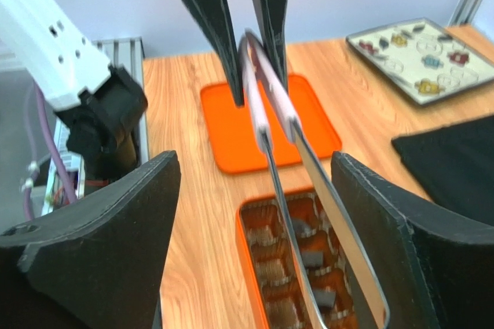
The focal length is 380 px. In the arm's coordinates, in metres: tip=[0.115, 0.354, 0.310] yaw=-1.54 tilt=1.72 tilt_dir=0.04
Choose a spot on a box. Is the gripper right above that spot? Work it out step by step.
Box: at (241, 242)
Where the gripper would land: (254, 162)
Offset right in the image ≈ -0.003 m
Offset up in the image ≈ 0.099 m (measured in the arm's xy plane; from this camera angle, the point appears below the landing spot)
Image right, in the arm's axes = (cos(yaw), sin(yaw)) = (cos(-1.54), sin(-1.54)) = (0.031, -1.000)
Image up, in the arm's axes = (-sin(yaw), cos(yaw)) = (1.000, 0.031)
Move = offset right × image right + offset up × image up = -0.003 × (0.031, -1.000) + 0.099 × (1.000, 0.031) = (0.099, 0.006) m
New position = tip + move = (0.115, 0.354) + (0.099, 0.006) = (0.214, 0.360) m
Distance to move = √(0.099² + 0.006²) = 0.099 m
Lined up (within 0.02 m)? 0.099 ≥ 0.02, so no
